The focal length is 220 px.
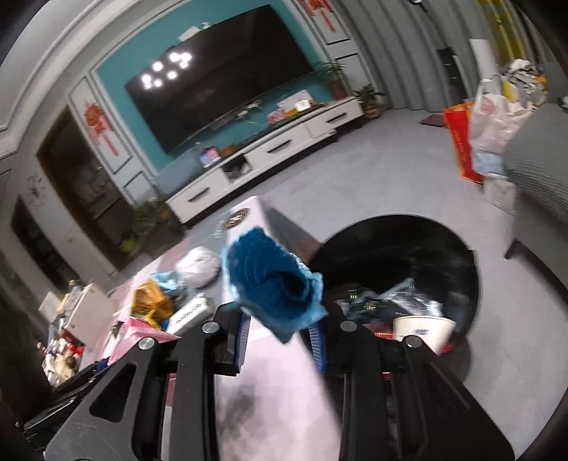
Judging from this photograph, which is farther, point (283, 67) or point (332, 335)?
point (283, 67)

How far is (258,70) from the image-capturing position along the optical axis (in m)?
1.652

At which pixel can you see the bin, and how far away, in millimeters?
[426, 240], 249 millimeters

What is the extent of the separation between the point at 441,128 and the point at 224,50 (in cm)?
200.4

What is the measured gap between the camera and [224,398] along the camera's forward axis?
0.190 meters

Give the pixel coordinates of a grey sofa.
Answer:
(539, 170)

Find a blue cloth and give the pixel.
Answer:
[273, 283]

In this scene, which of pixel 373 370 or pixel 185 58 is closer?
pixel 373 370

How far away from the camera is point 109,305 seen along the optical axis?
50.4 cm

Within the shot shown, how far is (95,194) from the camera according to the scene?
2.199 metres

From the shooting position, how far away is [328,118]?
178.2 centimetres

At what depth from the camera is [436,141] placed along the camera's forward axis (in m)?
1.119

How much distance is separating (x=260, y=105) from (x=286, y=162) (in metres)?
0.630

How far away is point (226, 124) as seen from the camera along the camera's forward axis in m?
1.875

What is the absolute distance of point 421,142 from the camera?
120.5cm

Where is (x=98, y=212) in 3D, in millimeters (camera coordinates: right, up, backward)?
(-2657, 258, -2349)

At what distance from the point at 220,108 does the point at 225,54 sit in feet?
1.885

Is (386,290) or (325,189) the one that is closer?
(386,290)

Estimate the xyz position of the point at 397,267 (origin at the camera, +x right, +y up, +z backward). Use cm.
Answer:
(18.7, -6.1, -31.5)

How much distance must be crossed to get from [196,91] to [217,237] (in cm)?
182.8

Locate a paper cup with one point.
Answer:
(422, 331)
